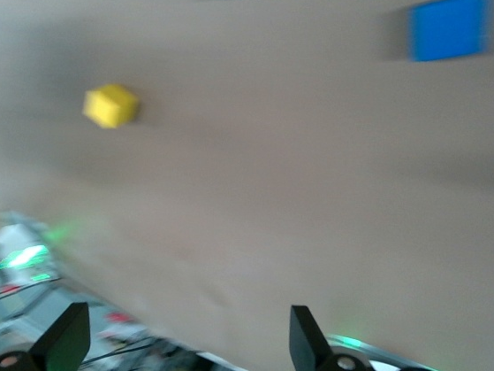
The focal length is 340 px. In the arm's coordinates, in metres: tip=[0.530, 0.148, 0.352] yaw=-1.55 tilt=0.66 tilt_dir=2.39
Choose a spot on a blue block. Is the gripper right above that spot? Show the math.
Blue block: at (450, 27)
Where the gripper would land: (339, 100)
Gap right in the image ≈ 0.089 m
Gap up in the image ≈ 0.095 m
Image right, in the arm's axes = (cos(yaw), sin(yaw)) = (cos(-1.55), sin(-1.55)) = (0.021, -1.000)
Image up, in the arm's axes = (-sin(yaw), cos(yaw)) = (1.000, 0.021)
Move = gap right × image right + gap up × image up = 0.089 × (0.021, -1.000) + 0.095 × (1.000, 0.021) = (0.097, -0.087) m
Target = tip + move = (0.530, 0.148) + (0.097, -0.087) = (0.627, 0.061) m
Distance to move = √(0.097² + (-0.087)²) = 0.130 m
Lined up (within 0.02 m)? 0.130 ≥ 0.02, so no
